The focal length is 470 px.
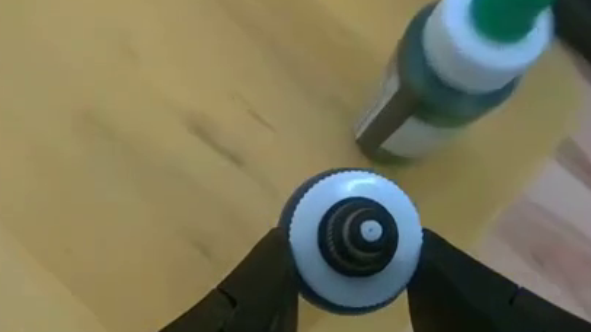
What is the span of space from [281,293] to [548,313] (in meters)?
0.039

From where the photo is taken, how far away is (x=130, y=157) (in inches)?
7.72

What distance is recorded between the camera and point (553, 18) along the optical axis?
0.709 ft

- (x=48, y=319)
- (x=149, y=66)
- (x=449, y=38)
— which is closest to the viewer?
(x=449, y=38)

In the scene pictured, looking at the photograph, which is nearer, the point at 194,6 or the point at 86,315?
the point at 86,315

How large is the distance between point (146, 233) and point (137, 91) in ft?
0.199

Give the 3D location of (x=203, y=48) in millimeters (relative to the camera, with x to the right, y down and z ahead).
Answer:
(-41, -52, 208)

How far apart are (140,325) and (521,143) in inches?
7.02

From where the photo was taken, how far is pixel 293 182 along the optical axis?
0.198m

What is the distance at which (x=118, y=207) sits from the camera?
19.2 centimetres

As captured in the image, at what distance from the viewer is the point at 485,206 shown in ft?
0.663

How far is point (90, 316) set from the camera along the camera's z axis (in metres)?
0.183

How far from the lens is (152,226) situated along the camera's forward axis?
7.52 inches

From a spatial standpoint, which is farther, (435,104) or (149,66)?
(149,66)

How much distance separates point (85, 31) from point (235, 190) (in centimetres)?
9.6

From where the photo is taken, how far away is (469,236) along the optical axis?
0.652ft

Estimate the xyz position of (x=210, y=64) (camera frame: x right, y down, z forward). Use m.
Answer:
(-0.037, -0.044, 0.206)

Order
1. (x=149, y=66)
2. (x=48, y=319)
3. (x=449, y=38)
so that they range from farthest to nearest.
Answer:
(x=149, y=66) > (x=48, y=319) > (x=449, y=38)

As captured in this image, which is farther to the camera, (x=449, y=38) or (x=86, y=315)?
(x=86, y=315)

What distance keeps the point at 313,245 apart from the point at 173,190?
0.115m

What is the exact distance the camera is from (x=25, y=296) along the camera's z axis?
183 mm

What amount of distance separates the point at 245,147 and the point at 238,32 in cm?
5.3

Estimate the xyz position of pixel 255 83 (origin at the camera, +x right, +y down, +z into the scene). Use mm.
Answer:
(-17, -36, 206)
